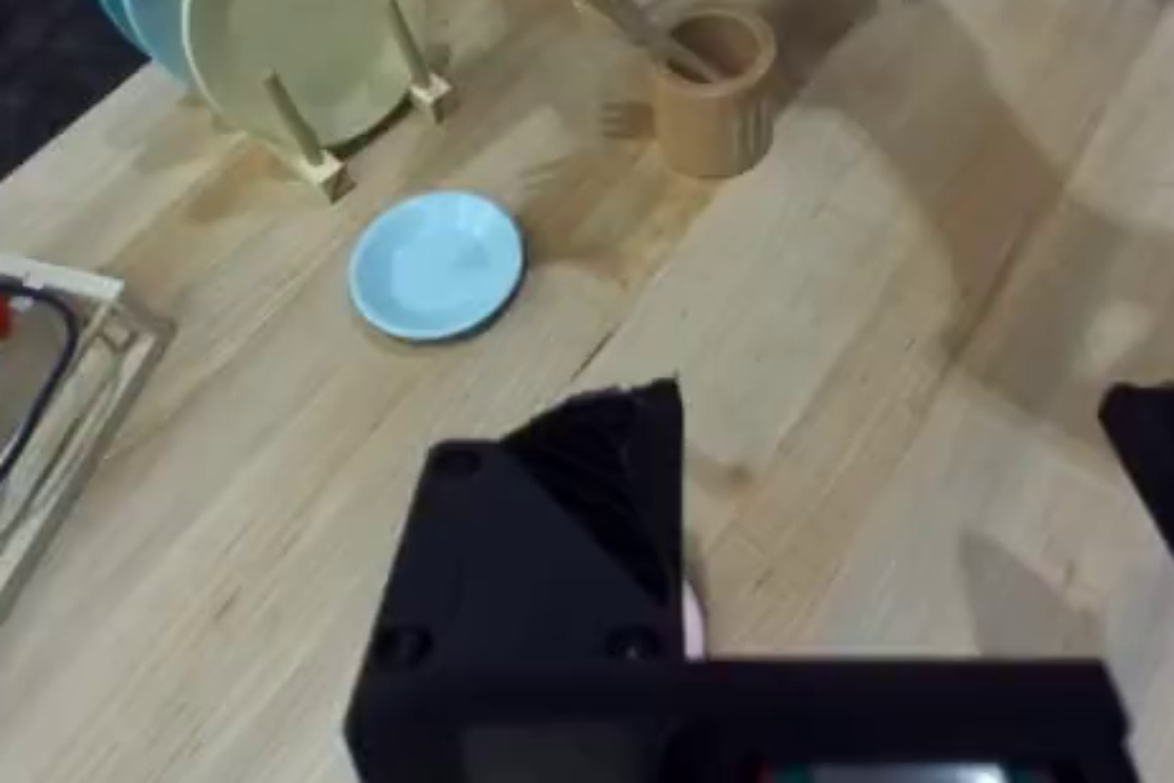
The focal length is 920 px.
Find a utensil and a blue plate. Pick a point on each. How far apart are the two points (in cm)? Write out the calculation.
Utensil: at (617, 11), depth ~ 40.5 cm
Blue plate: at (437, 267), depth ~ 42.9 cm
Difference in the image plane ~ 14.0 cm
Depth difference = 42.9 - 40.5 = 2.4 cm
Total distance = sqrt(difference in the image plane**2 + depth difference**2) = sqrt(14.0**2 + 2.4**2) = 14.2 cm
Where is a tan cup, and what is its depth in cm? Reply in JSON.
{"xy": [713, 87], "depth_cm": 41.2}
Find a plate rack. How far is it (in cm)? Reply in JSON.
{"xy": [325, 173], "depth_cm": 44.2}
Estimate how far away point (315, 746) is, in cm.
33.5
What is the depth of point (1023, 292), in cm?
41.3
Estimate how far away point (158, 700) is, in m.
0.34
